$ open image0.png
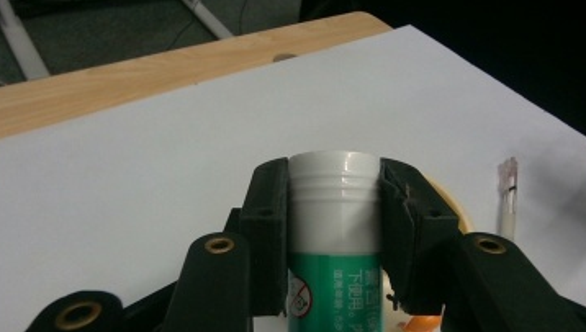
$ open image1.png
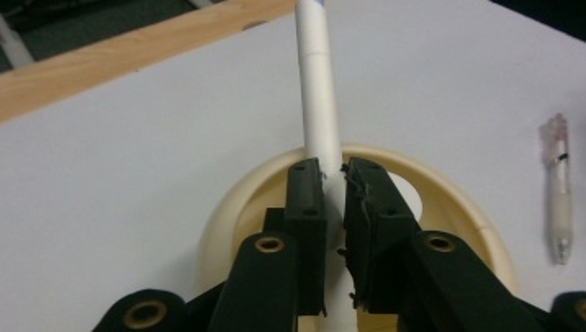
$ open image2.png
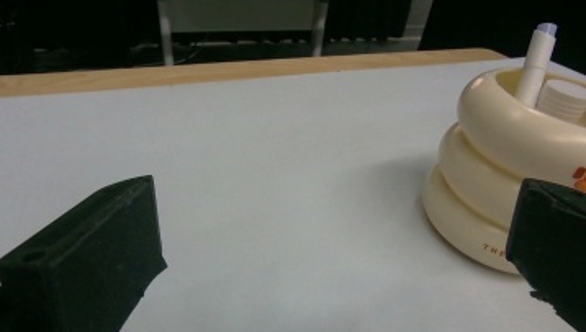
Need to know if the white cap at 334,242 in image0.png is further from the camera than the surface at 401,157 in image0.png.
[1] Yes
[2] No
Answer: 2
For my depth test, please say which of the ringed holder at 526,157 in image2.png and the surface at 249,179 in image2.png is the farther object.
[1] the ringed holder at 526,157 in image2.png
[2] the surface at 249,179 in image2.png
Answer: 2
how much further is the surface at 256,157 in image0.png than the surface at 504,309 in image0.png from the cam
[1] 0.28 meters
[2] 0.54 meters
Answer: 1
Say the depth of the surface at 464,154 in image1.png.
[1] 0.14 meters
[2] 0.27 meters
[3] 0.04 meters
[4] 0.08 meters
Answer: 2
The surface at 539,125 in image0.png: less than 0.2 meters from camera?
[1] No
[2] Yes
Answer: 1
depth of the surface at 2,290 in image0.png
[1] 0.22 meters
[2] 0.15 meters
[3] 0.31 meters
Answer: 1
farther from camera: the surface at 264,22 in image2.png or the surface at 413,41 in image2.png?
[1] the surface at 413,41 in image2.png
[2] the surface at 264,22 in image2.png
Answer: 1
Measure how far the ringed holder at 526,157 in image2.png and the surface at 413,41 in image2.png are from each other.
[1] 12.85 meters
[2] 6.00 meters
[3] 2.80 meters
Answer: 3
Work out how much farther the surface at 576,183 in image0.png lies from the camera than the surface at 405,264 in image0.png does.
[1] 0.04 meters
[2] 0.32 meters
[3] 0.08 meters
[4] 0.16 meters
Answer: 2
